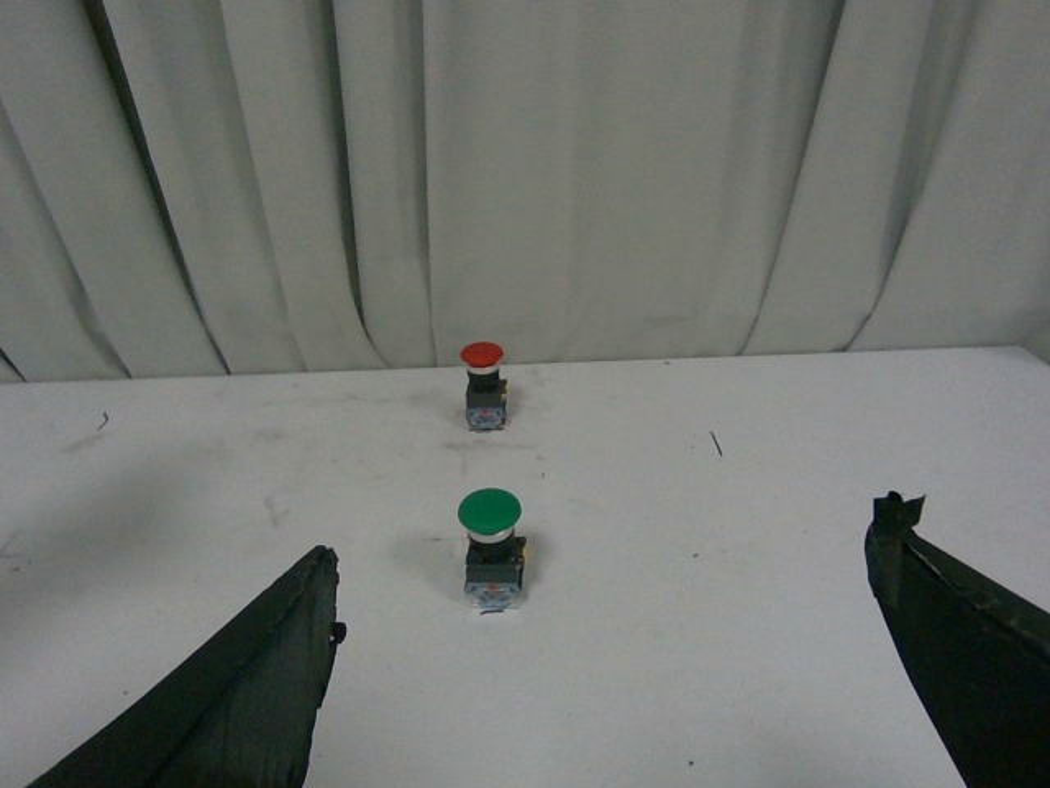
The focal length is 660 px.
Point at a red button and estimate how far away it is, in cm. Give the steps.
Pixel: (483, 353)
Edges: (461, 354), (502, 354)
Apparent size = 502 - 461 = 41 px
Physical size ≈ 3.6 cm
Depth = focal length * physical size / apparent size = 660 * 3.6 / 41 = 58.0 cm
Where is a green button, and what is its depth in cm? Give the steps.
Pixel: (489, 509)
Edges: (458, 511), (520, 511)
Apparent size = 520 - 458 = 62 px
Physical size ≈ 3.8 cm
Depth = focal length * physical size / apparent size = 660 * 3.8 / 62 = 40.5 cm
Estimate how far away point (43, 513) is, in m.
0.528
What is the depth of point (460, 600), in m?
0.437
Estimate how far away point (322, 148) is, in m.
0.564
